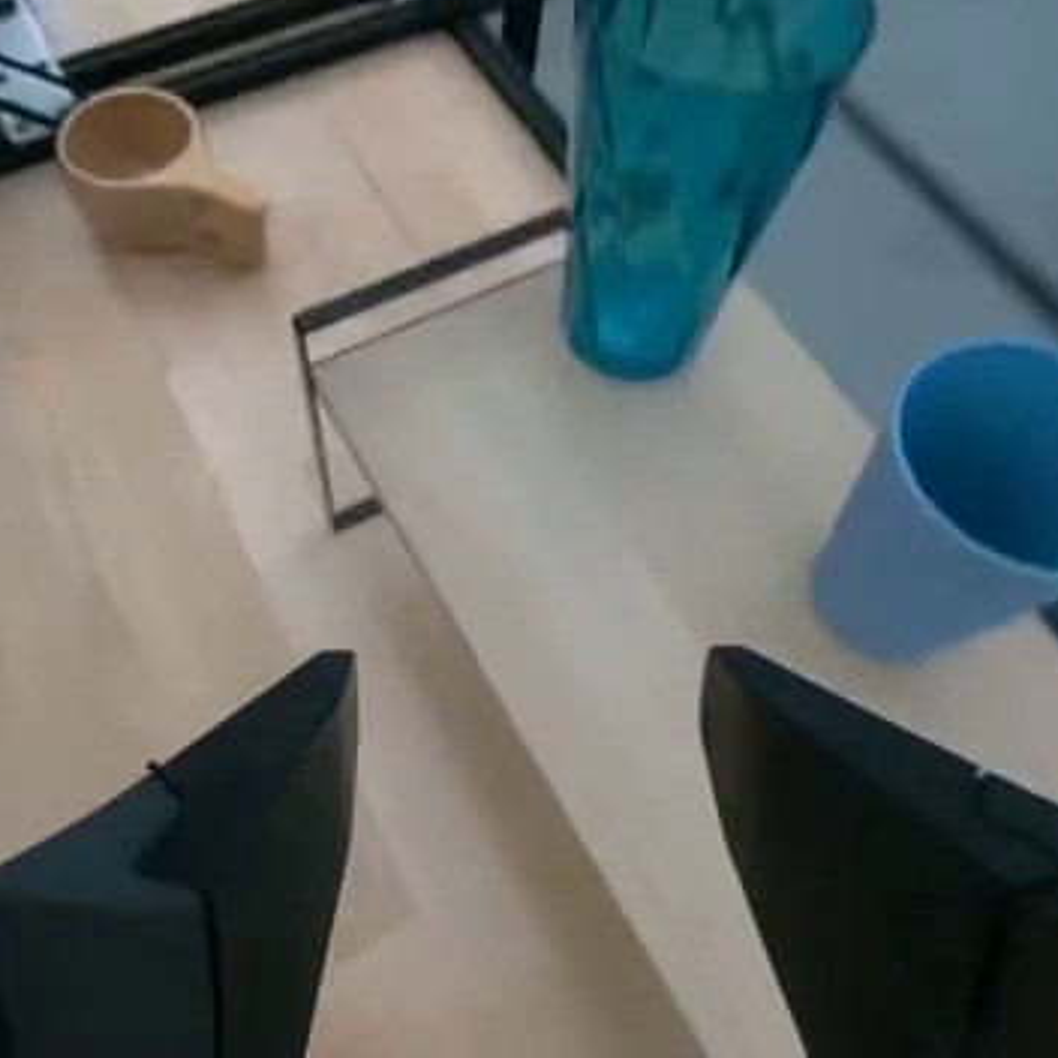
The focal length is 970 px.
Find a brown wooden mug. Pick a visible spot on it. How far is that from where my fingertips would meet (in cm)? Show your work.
Where the fingertips would meet: pixel (528, 686), depth ≈ 10.9 cm
Brown wooden mug: pixel (151, 190), depth ≈ 58.2 cm
Forward = object depth - fingertip depth = 58.2 - 10.9 = 47.3 cm
Right of the fingertips ≈ -18.0 cm
Down from the fingertips ≈ -21.7 cm
Straight-line distance = √(forward² + right² + down²) = √(47.3² + (-18.0)² + (-21.7)²) = 55.1 cm
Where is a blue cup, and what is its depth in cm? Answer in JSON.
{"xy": [1014, 503], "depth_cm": 33.4}
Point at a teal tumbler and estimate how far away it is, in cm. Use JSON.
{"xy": [719, 52], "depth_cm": 28.8}
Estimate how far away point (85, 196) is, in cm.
59.4
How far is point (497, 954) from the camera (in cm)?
44.5
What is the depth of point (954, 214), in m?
1.860
